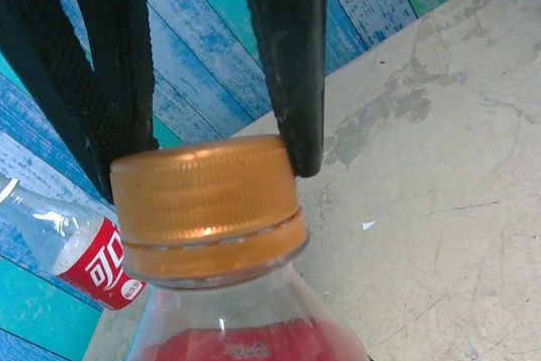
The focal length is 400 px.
Along whichever side is longest, how long is the orange cap? I need it in meters. Answer in a sentence.

The length of the orange cap is about 0.029 m.

What would you say the width of the orange cap is? I need it in meters. Answer in a sentence.

The orange cap measures 0.019 m across.

Which is more close to camera, the orange cap or the red bottle @ column 74, row 243? Answer in a sentence.

Looking at the orange cap and the red bottle @ column 74, row 243, the camera sits closer to the orange cap.

